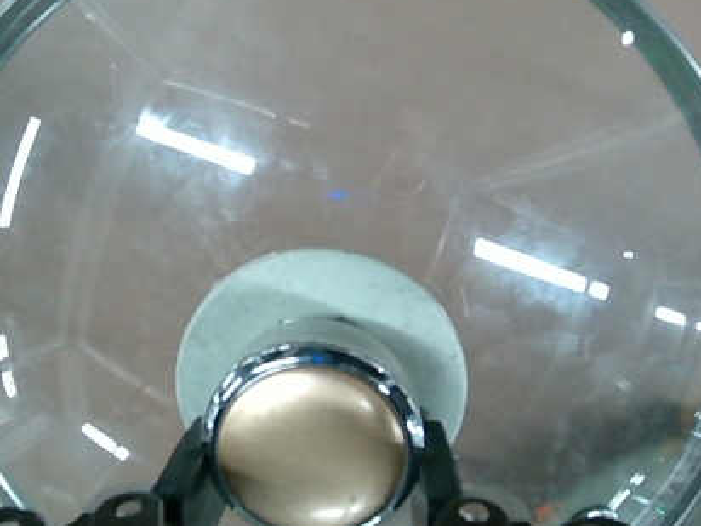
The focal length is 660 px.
<question>Which object, the copper knob at (310,446) or point (118,419), has more distance to the camera?</question>
<answer>point (118,419)</answer>
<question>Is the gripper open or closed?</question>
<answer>Closed around the knob</answer>
<question>So how far is point (421,375) from the copper knob at (310,446)?</question>
<answer>4 cm</answer>
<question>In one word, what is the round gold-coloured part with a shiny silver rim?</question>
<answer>Knob</answer>
<question>How far back from the lens is point (456,348)?</question>
<answer>16 cm</answer>
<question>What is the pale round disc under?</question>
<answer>The pale round disc is under the gold-topped knob.</answer>
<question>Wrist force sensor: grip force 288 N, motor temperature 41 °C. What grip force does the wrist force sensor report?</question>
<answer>The wrist force sensor reports a grip force of 288 N.</answer>
<question>What depth does the camera see point (29,475) at?</question>
<answer>22 cm</answer>
